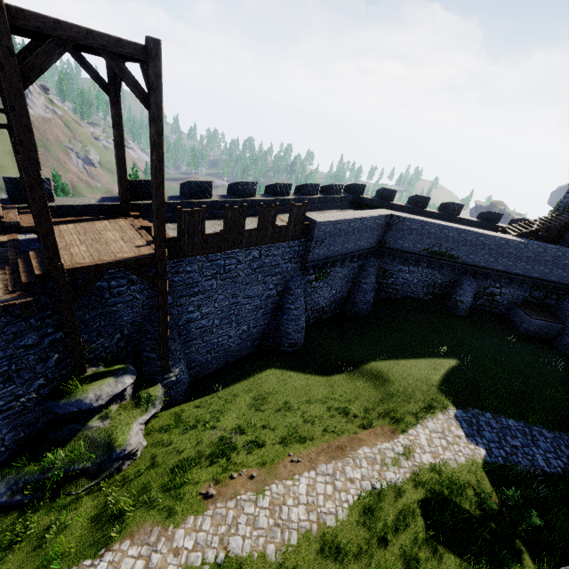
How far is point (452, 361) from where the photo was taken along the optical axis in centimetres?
1850

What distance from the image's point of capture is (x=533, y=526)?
10445mm

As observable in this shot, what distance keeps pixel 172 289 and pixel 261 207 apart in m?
5.51

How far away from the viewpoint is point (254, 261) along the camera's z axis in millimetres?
15031

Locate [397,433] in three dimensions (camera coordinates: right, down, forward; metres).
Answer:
(5.28, 6.94, 13.25)

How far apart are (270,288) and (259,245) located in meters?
3.33

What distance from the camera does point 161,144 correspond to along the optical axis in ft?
27.3

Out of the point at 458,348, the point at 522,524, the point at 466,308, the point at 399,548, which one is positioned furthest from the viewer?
the point at 466,308

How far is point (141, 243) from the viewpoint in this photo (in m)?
10.7

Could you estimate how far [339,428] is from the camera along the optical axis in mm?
13594

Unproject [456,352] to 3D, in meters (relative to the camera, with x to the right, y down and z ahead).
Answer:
(11.76, 4.65, 19.45)

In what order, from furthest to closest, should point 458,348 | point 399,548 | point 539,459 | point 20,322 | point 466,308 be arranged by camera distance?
point 466,308 > point 458,348 > point 539,459 > point 399,548 > point 20,322

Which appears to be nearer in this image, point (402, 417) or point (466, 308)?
point (402, 417)

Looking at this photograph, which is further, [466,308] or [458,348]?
[466,308]

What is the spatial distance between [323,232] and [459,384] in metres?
11.6

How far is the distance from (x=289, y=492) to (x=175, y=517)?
3.77 metres

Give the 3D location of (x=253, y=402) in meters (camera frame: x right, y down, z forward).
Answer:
(-1.60, 6.15, 14.86)

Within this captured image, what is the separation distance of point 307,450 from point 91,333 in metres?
9.87

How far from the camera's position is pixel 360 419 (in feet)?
47.1

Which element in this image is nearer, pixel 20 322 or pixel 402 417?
pixel 20 322

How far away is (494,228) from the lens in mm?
25047

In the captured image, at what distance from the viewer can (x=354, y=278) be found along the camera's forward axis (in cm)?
2355

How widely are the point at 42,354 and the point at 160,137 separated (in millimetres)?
7906
